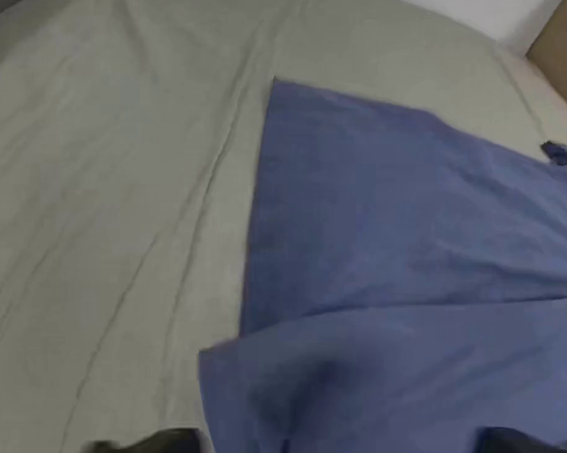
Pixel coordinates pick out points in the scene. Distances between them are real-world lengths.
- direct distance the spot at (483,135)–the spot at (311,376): 405 mm.
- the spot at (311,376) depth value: 187 mm.
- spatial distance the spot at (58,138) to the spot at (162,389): 236 mm.
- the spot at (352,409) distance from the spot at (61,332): 181 mm.
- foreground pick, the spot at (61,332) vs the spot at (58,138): The spot at (61,332).
